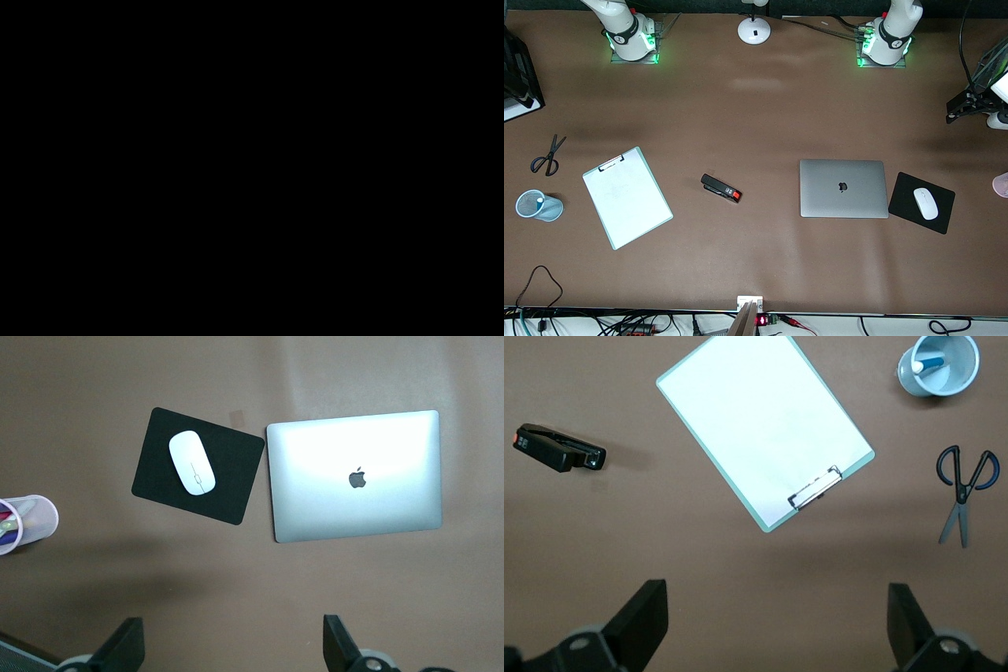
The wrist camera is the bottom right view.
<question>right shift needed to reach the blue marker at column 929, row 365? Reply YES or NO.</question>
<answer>YES</answer>
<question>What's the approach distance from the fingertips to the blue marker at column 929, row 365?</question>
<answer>367 millimetres or so.</answer>
